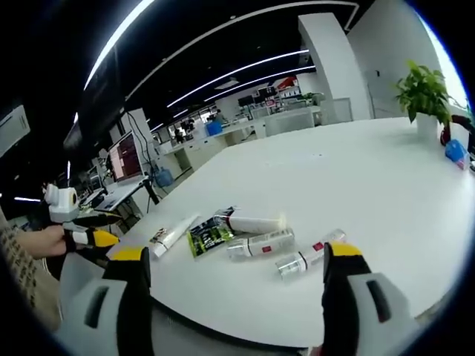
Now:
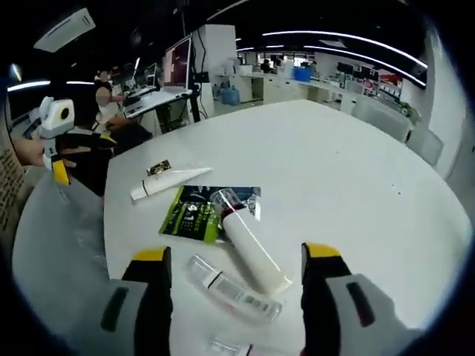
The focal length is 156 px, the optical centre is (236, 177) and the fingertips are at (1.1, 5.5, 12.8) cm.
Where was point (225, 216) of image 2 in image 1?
[229, 220]
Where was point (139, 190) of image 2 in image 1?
[159, 247]
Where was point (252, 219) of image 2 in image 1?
[243, 212]
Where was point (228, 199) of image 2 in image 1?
[224, 214]
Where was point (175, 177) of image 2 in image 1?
[178, 228]
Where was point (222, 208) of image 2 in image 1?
[223, 220]
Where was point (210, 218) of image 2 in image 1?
[220, 232]
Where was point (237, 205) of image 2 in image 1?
[231, 212]
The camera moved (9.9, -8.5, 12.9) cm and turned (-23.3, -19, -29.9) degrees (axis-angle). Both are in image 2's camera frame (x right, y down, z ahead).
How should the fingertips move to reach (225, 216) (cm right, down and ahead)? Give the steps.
Match in image 1: (229, 220)
Lens distortion: small
With the camera's turn undone = (229, 220) rotated by (23.3, 19, 29.9) degrees = (275, 162)
Parallax in y = 162 - 216 = -54 px
Pixels from centre = 162 - 177 = -15 px
Depth = (focal length * move down - pixels from centre * move ahead) / parallax = (156 * (-8.5) - (-15) * 12.9) / (-54) = (-1326 - (-193.5)) / (-54) = -1132.5 / (-54) = 21.0 cm
Right of the camera ≈ -1.4 cm
Down from the camera ≈ 5.5 cm
Offset = (right, down, depth) - fingertips = (-1.4, 5.5, 21.0) - (1.1, 5.5, 12.8) = (-2.5, 0.0, 8.2) cm
Between the fingers? no
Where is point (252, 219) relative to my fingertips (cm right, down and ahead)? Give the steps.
Match in image 1: (243, 212)
Lens distortion: small
With the camera's turn undone = (243, 212) rotated by (23.3, 19, 29.9) degrees = (292, 163)
Parallax in y = 163 - 219 = -56 px
Pixels from centre = 163 - 177 = -14 px
Depth = (focal length * move down - pixels from centre * move ahead) / parallax = (156 * (-8.5) - (-14) * 12.9) / (-56) = (-1326 - (-180.6)) / (-56) = -1145.4 / (-56) = 20.5 cm
Right of the camera ≈ 2.2 cm
Down from the camera ≈ 5.7 cm
Offset = (right, down, depth) - fingertips = (2.2, 5.7, 20.5) - (1.1, 5.5, 12.8) = (1.1, 0.2, 7.7) cm
Between the fingers? no
